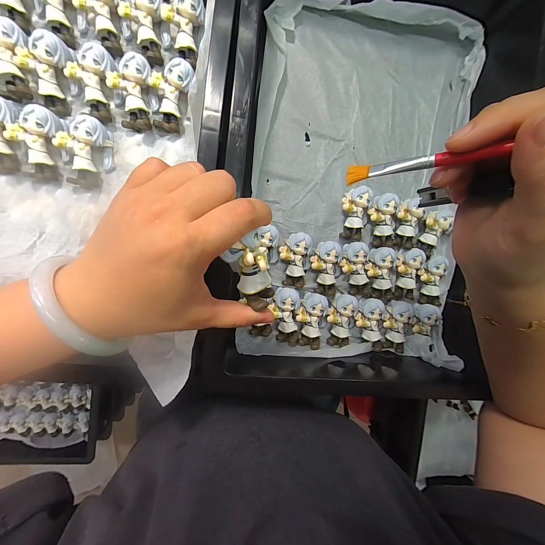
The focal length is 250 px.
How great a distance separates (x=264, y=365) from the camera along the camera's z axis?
11.46 inches

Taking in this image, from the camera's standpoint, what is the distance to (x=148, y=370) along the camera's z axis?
0.666 ft

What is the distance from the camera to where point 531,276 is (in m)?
0.13

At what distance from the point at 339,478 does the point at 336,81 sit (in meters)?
0.41

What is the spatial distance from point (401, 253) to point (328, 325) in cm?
13.2

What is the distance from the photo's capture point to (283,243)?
0.30 meters

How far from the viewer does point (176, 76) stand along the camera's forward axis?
234 mm

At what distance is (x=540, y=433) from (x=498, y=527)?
3.21 inches

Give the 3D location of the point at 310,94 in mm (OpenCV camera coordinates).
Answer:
(45, -213, 301)

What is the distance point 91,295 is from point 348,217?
26.7cm

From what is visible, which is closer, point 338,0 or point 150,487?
point 150,487

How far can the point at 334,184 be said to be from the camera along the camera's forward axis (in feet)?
1.03

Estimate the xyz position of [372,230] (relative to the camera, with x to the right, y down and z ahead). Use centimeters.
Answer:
(12.6, -5.3, 31.7)

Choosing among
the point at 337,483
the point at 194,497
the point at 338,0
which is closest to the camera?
the point at 194,497

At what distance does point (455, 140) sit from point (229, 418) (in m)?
0.25

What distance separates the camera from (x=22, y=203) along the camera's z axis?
0.24 metres

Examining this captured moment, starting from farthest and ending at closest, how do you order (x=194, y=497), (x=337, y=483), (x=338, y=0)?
(x=338, y=0) > (x=337, y=483) > (x=194, y=497)

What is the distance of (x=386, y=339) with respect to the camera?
12.77 inches

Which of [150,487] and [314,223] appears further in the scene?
[314,223]

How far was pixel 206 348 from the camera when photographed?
0.28 metres

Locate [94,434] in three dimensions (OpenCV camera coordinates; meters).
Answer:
(-0.440, 0.401, 0.624)

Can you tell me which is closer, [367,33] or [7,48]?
[7,48]

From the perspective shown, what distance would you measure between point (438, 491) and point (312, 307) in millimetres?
196
